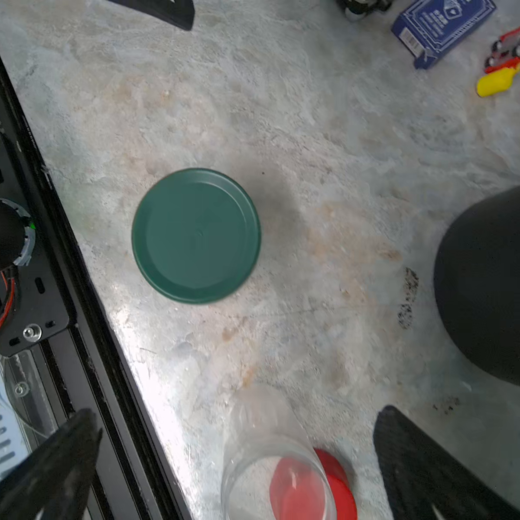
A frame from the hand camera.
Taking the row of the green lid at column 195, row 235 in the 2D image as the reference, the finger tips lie below it.
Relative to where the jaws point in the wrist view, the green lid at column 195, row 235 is 1.7 cm up.
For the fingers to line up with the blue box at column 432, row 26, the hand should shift 20.7 cm right.
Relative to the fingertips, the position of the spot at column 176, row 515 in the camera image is lower.
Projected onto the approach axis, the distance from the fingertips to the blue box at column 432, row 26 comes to 31.1 cm.
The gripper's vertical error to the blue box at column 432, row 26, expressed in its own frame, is 15.3 cm up.
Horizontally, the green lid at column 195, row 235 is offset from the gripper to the left.
